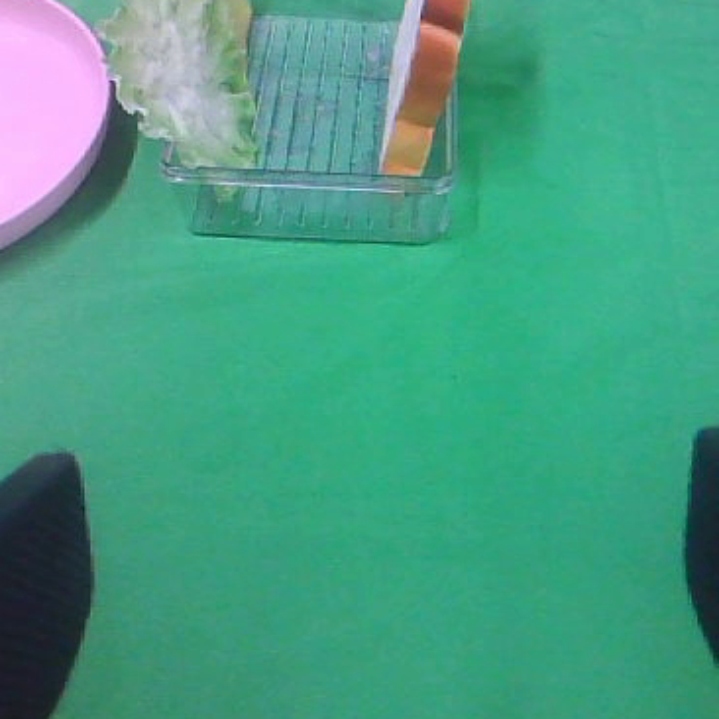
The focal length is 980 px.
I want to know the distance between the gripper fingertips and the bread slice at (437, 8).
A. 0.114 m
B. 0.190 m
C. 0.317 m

C.

